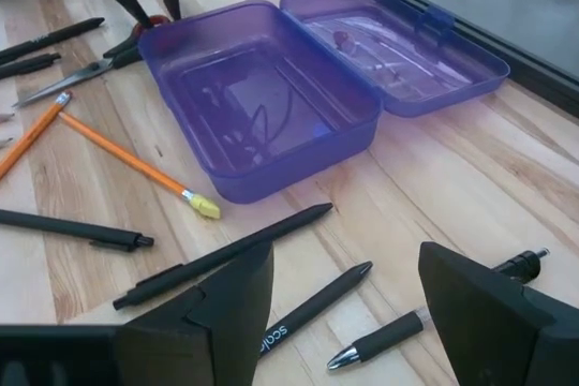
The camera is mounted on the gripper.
If the scissors at [123, 55] were mistakenly moved to exactly where the black pen at [328, 295] is, would it shift to the right or left? right
Keeping the scissors at [123, 55] visible while masking the black pen at [328, 295], from which side of the image should a card slide in: right or left? right
Would the scissors at [123, 55] lead if the scissors at [123, 55] and the black pen at [328, 295] got reeled in toward the camera together? no
If they were matching objects, which would take up more pixels in this wrist-camera shot, the black pen at [328, 295] or the scissors at [123, 55]? the black pen
